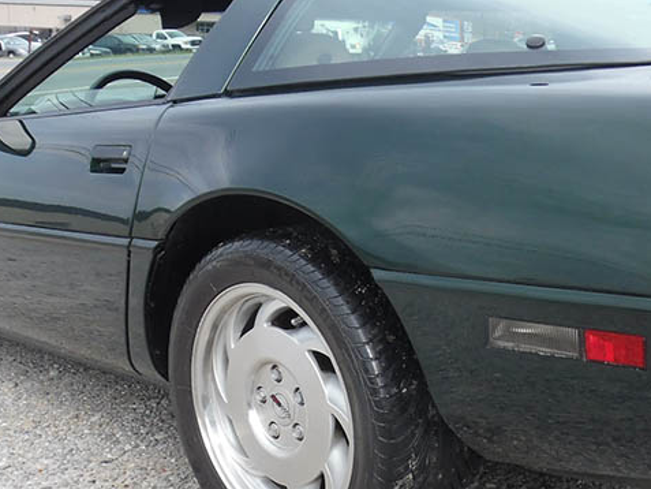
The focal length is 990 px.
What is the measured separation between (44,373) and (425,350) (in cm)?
214

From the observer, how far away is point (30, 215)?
107 inches

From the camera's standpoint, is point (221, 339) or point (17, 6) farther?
point (17, 6)

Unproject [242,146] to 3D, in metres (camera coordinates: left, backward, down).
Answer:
(0.17, -2.13, -0.20)

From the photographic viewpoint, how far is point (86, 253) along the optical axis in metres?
2.53

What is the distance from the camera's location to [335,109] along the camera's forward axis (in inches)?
78.7

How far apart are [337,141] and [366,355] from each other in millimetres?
419

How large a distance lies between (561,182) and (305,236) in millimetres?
647

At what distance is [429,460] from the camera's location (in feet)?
6.32

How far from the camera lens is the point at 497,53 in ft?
6.59

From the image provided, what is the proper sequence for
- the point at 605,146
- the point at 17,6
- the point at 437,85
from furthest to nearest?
the point at 17,6
the point at 437,85
the point at 605,146

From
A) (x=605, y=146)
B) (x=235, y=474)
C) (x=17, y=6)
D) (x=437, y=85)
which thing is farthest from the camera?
(x=17, y=6)

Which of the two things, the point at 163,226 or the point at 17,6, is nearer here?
the point at 163,226

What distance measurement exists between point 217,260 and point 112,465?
2.94ft

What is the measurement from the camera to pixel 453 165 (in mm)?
1750

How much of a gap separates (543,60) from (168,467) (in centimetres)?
151

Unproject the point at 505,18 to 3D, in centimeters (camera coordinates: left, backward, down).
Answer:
(-39, -217, -49)

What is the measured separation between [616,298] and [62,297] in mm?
1635

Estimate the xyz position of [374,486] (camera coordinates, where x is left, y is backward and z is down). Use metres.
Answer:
(-0.09, -1.89, 0.46)

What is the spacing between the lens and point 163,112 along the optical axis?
2.40 meters

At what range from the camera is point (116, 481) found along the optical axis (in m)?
2.67

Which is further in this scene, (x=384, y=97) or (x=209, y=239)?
(x=209, y=239)

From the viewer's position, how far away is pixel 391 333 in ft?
6.29
